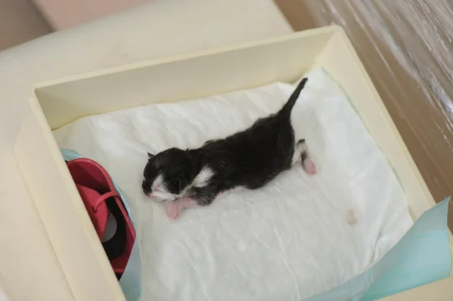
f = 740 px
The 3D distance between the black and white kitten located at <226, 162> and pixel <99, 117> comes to 10 cm.
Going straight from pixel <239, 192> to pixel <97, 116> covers 12 cm.
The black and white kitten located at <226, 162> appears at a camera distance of 53 cm.
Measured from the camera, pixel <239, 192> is 56 cm away.
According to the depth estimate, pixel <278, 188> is 57 cm from the camera.
